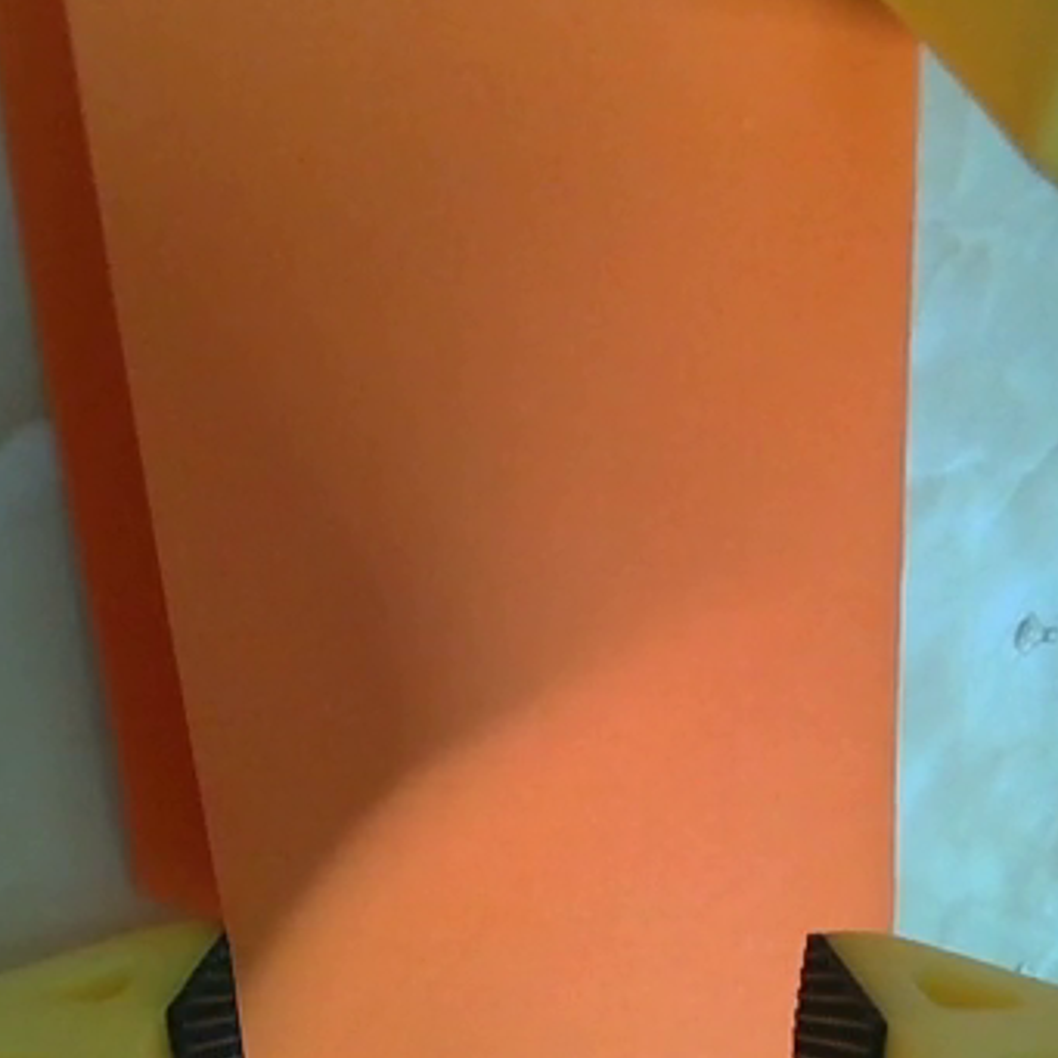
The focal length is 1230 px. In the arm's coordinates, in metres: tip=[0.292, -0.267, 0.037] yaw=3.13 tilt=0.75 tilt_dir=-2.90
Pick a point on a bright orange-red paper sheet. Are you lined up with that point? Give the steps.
Bright orange-red paper sheet: pixel (501, 103)
Going straight down, the gripper lands at: (379, 881)
Offset right in the image ≈ 0.012 m
Offset up in the image ≈ 0.065 m
Image right, in the arm's axes = (cos(yaw), sin(yaw)) = (cos(3.13), sin(3.13)) = (-1.000, 0.012)
Image up, in the arm's axes = (-sin(yaw), cos(yaw)) = (-0.012, -1.000)
Move = offset right * image right + offset up * image up = 0.012 * (-1.000, 0.012) + 0.065 * (-0.012, -1.000) = (-0.013, -0.065) m
New position = tip + move = (0.292, -0.267) + (-0.013, -0.065) = (0.279, -0.332) m
Length of the move = sqrt((-0.013)^2 + (-0.065)^2) = 0.066 m
Lined up (within 0.02 m)? 0.066 >= 0.02, so no
